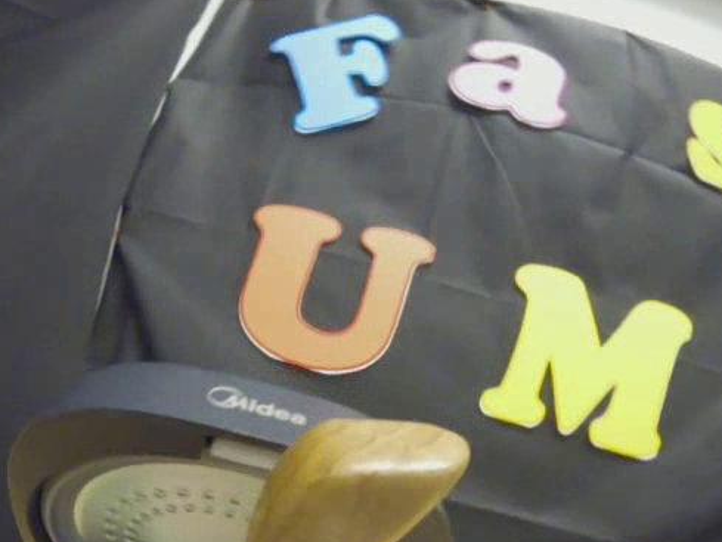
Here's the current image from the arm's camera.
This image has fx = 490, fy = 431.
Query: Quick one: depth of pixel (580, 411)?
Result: 27.6 inches
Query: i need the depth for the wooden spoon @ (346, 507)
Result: 2.8 inches
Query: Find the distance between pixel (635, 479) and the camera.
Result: 25.2 inches
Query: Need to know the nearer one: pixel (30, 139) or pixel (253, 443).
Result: Pixel (253, 443)
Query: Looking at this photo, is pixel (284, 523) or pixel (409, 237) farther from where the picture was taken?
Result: Pixel (409, 237)
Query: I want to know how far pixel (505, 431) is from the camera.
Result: 27.8 inches
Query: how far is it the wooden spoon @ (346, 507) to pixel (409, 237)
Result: 29.7 inches
